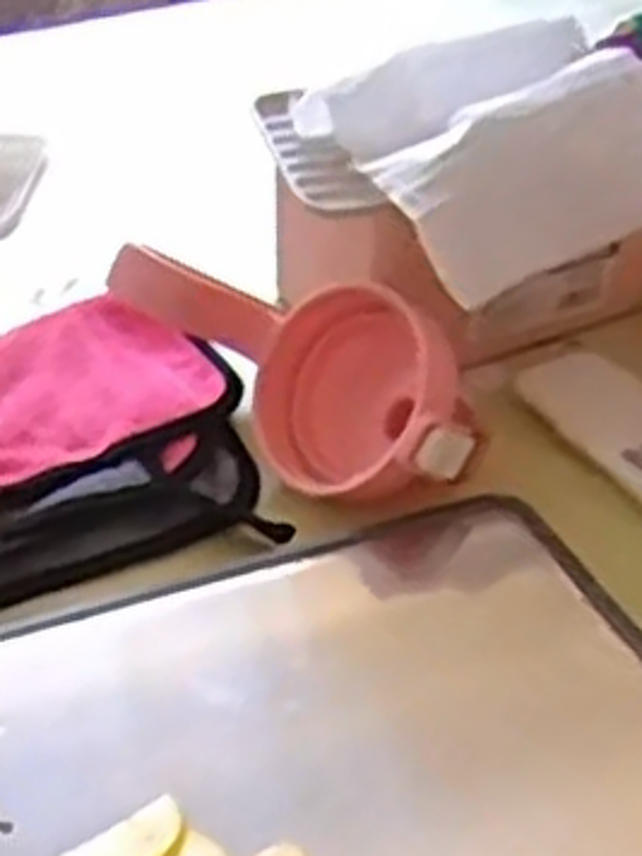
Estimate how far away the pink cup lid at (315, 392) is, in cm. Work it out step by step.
Opposite edges: (110, 293), (453, 352)
True span ≈ 14.4 cm
Span in pixels = sqrt((453 - 110)^2 + (352 - 293)^2) = 348 px
Focal length ≈ 1460 px
Depth = focal length * true span / span in pixels = 1460 * 14.4 / 348 = 60.4 cm
